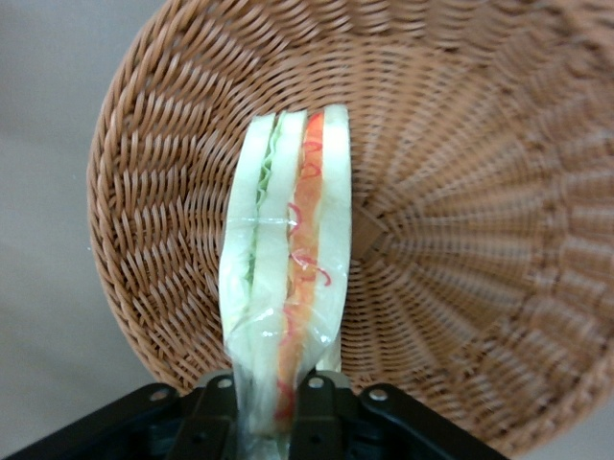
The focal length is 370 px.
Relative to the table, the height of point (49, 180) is 0 mm.
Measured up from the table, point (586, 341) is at 47 mm.
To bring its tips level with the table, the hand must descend 95 mm.
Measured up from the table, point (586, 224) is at 32 mm.
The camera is 236 mm above the table.
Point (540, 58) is 38 mm above the table.
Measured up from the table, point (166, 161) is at 28 mm.
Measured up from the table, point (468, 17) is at 34 mm.
